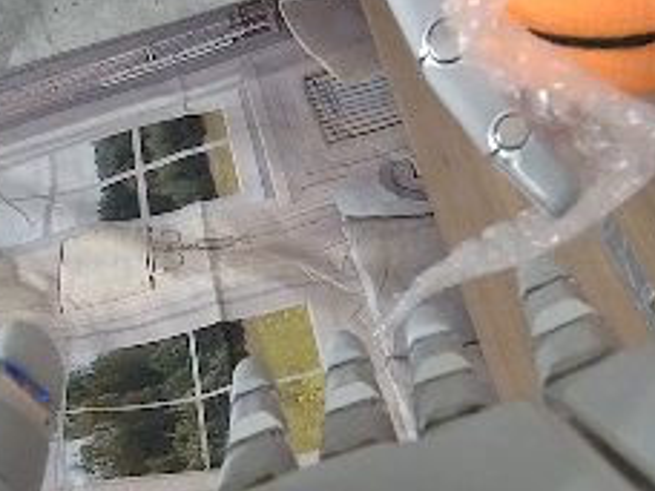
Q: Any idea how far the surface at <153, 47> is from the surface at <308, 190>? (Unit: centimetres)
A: About 38.4 cm.
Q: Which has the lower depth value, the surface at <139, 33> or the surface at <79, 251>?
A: The surface at <79, 251>.
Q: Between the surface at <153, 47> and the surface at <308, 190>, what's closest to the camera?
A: The surface at <308, 190>.
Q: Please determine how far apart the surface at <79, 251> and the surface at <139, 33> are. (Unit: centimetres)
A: About 42.6 cm.
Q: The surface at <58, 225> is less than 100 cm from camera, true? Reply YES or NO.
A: YES.
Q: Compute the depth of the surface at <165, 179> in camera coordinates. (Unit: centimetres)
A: About 80.4 cm.
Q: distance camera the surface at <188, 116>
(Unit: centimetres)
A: About 87.1 cm.
